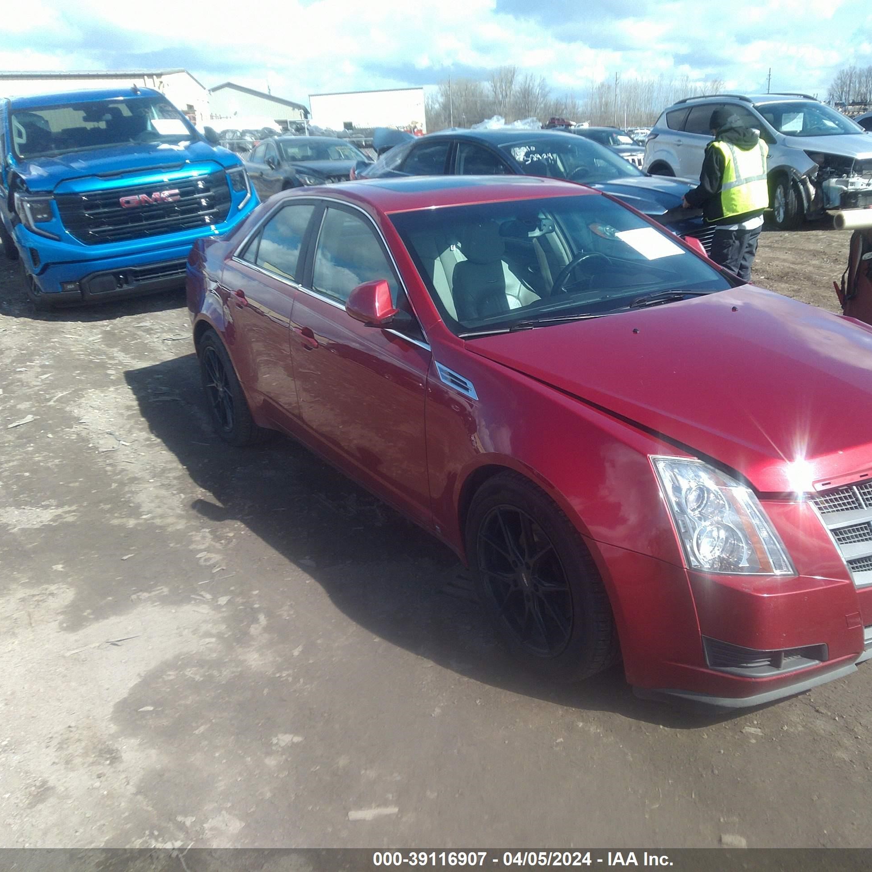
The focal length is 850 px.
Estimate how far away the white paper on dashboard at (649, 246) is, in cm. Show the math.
Endpoints: (615, 233), (683, 252)
True span ≈ 34.6 cm
Span in the image = sqrt((683 - 615)^2 + (252 - 233)^2) = 71 px
Distance = focal length * true span / span in the image = 850 * 34.6 / 71 = 414.2 cm
